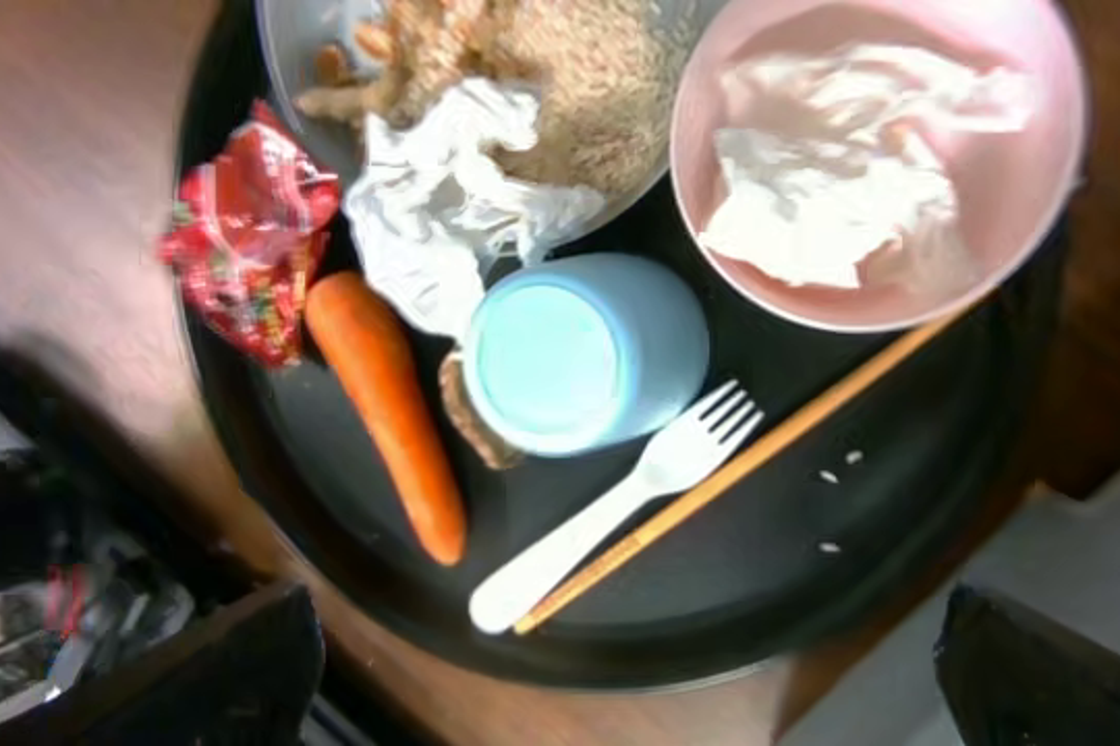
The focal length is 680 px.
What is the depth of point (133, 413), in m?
0.345
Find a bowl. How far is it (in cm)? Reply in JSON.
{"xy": [1013, 168], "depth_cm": 21.0}
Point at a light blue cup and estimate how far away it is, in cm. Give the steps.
Location: (588, 340)
Endpoints: (559, 259), (611, 444)
Size in the image = sqrt((611 - 559)**2 + (444 - 259)**2) = 192 px
Physical size ~ 5.8 cm
Depth = focal length * physical size / size in the image = 680 * 5.8 / 192 = 20.5 cm
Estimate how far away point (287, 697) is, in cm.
8.7
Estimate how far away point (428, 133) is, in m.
0.249
